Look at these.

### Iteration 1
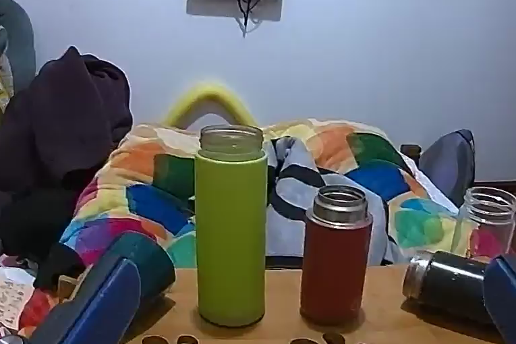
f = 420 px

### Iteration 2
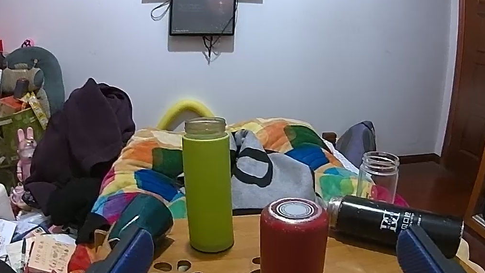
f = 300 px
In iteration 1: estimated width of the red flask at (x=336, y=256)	6 cm
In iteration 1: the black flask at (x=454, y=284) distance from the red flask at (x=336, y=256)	12 cm
